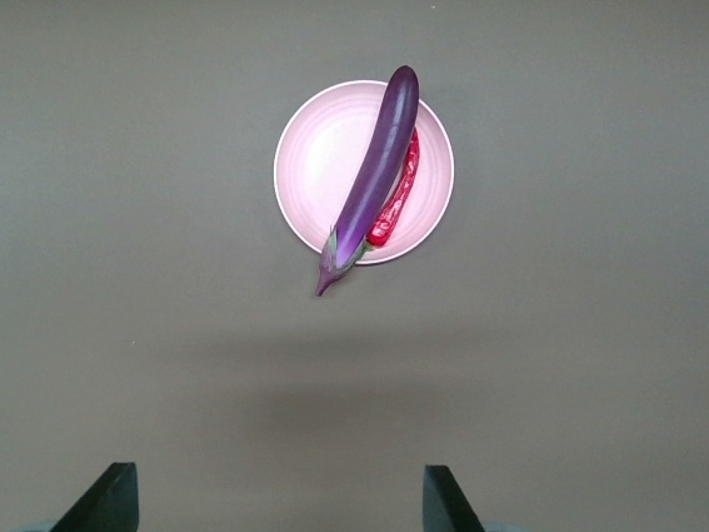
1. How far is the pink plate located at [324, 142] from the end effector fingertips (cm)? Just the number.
44.5
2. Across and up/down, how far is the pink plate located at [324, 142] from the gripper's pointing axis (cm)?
2.3 right, 19.7 up
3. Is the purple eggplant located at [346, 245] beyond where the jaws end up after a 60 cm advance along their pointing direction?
no
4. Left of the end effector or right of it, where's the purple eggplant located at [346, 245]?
right
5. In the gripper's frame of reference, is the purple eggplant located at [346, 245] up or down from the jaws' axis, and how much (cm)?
8.0 up
